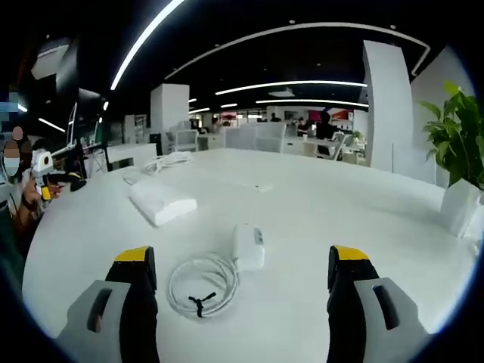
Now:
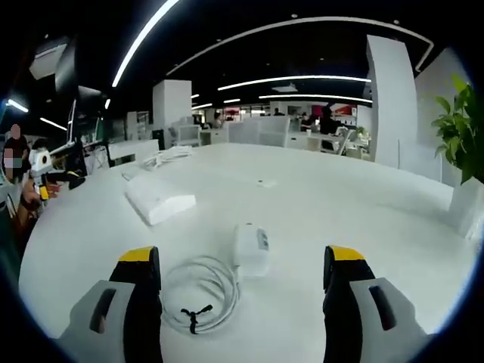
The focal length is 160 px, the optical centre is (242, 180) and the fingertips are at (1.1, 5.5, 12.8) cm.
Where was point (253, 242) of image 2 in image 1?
[250, 239]
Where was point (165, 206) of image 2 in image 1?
[169, 209]
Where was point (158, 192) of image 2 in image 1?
[161, 196]
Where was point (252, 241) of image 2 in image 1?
[249, 239]
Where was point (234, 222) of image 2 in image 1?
[233, 224]
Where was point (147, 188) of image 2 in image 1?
[150, 192]
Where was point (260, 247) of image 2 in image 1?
[256, 243]
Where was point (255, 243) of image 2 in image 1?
[252, 240]
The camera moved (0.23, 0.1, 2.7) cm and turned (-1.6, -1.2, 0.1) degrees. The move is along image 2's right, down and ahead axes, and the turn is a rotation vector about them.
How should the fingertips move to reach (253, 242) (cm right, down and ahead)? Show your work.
In image 1: (250, 239)
Lens distortion: small
Corrected for the turn = (250, 239) rotated by (1.6, 1.2, -0.1) degrees = (253, 234)
Shift in y = 234 − 242 = -8 px, too small to triangulate
Depth ≈ 14.0 cm
Right of the camera ≈ 1.1 cm
Down from the camera ≈ 5.8 cm
Offset = (right, down, depth) − fingertips = (1.1, 5.8, 14.0) − (1.1, 5.5, 12.8) = (0.0, 0.3, 1.2) cm
Is that point where the fingertips would close? maybe
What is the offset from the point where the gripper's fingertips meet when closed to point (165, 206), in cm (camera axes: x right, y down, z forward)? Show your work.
In image 1: (169, 209)
Lens distortion: small
Corrected for the turn = (169, 209) rotated by (1.6, 1.2, -0.1) degrees = (173, 204)
Shift in x = 173 − 165 = 8 px, too small to triangulate
Depth ≈ 22.9 cm
Right of the camera ≈ -12.2 cm
Down from the camera ≈ 4.2 cm
Offset = (right, down, depth) − fingertips = (-12.2, 4.2, 22.9) − (1.1, 5.5, 12.8) = (-13.3, -1.3, 10.1) cm
Is that point where the fingertips would close? no
